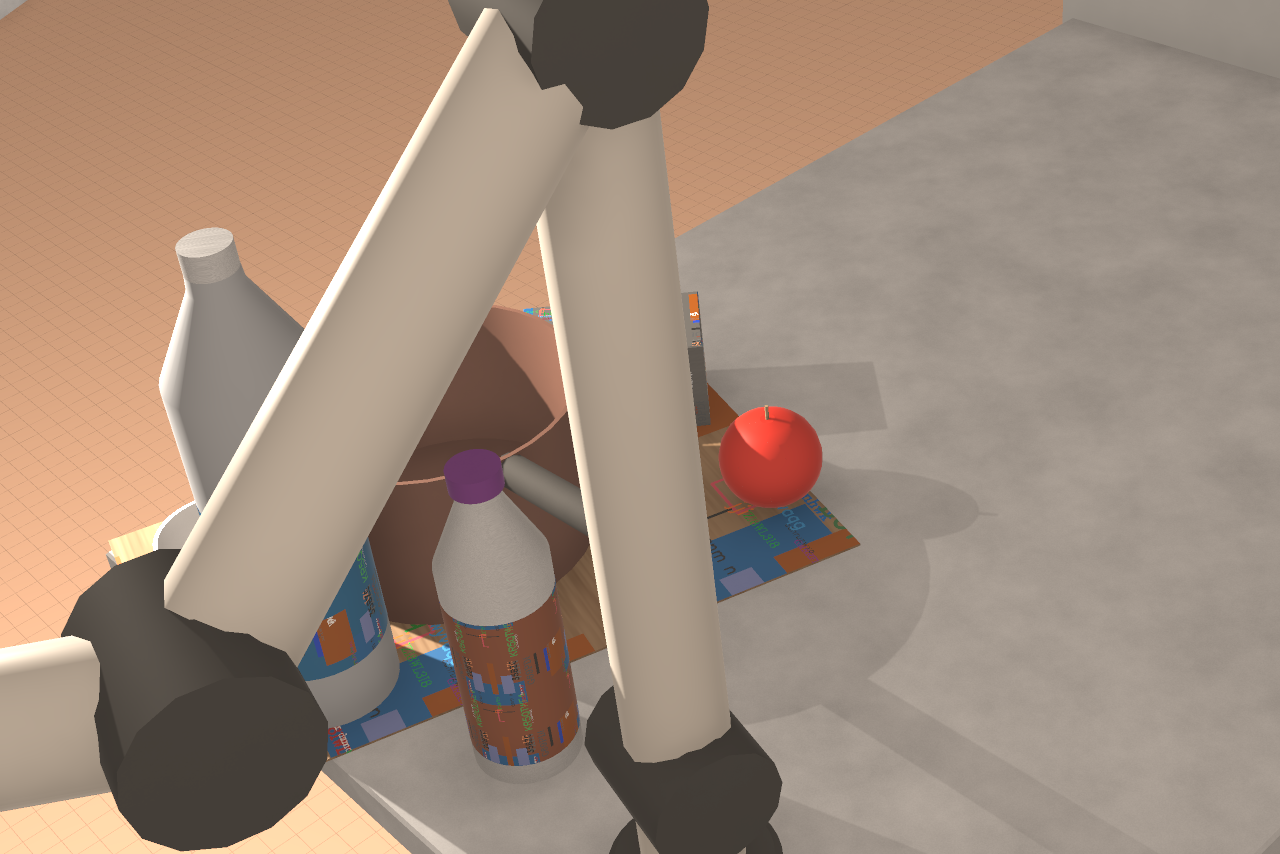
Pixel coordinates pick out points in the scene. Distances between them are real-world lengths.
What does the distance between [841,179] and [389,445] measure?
1006 millimetres

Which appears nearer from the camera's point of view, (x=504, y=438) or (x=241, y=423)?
(x=241, y=423)

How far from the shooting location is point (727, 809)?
864 mm

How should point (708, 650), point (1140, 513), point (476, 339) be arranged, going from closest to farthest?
point (708, 650) → point (1140, 513) → point (476, 339)

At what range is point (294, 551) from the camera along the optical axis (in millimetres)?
593

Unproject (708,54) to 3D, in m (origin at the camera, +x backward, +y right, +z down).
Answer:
(-3.603, 0.136, -0.739)

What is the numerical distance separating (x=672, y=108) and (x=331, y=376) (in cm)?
289.1

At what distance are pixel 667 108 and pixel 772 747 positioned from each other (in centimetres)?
252.1

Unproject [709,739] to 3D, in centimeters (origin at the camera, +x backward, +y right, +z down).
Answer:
(-85.1, 3.3, 14.7)

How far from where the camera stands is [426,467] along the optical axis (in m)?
1.276

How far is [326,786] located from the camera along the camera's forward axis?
2.110 meters

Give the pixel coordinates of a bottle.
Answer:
(504,628)

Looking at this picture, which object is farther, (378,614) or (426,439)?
(426,439)

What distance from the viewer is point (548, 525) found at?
3.736ft

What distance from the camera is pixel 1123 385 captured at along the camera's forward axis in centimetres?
127.6

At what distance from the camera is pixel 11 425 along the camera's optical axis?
2.794m

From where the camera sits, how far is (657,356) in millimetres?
722

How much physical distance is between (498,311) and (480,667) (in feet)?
1.058
